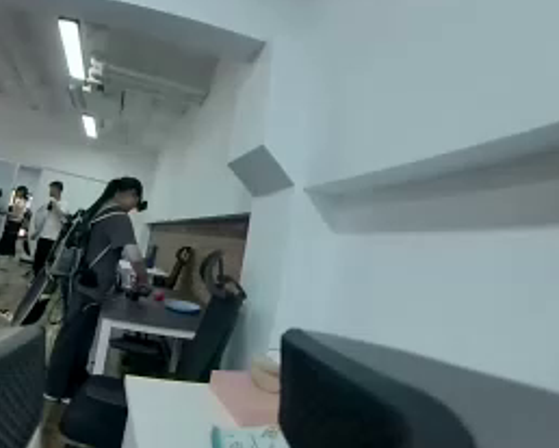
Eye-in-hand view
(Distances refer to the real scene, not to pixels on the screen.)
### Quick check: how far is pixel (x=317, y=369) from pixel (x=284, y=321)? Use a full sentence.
The distance from pixel (x=317, y=369) to pixel (x=284, y=321) is 1.22 m.

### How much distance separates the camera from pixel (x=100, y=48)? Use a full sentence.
In this image, the depth of pixel (x=100, y=48) is roughly 2.88 m.

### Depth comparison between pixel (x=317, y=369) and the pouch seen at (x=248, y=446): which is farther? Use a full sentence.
Depth comparison of pixel (x=317, y=369) and the pouch seen at (x=248, y=446): the farther is the pouch seen at (x=248, y=446).

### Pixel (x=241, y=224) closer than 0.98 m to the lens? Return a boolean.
false

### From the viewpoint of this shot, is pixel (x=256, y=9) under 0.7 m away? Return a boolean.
false

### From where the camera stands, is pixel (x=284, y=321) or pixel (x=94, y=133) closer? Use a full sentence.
Comparing pixel (x=284, y=321) with pixel (x=94, y=133), the nearer to the camera is pixel (x=284, y=321).

